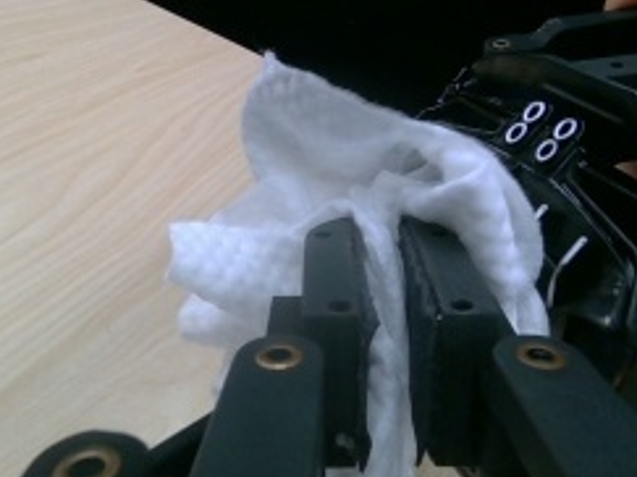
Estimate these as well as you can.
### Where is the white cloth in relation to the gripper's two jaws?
The white cloth is held between the gripper's two jaws.

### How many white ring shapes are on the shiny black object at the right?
There are four white ring shapes on it.

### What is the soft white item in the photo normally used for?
It is normally used for wiping or drying things.

### Given 30 centimeters, is pixel (606, 14) nearer the camera than that?
Yes

